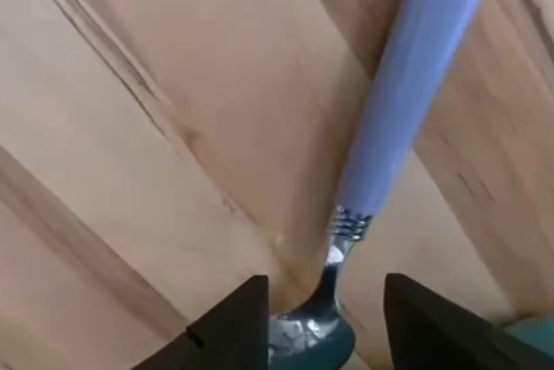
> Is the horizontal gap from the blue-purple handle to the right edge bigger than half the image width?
no
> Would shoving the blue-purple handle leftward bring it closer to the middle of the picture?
yes
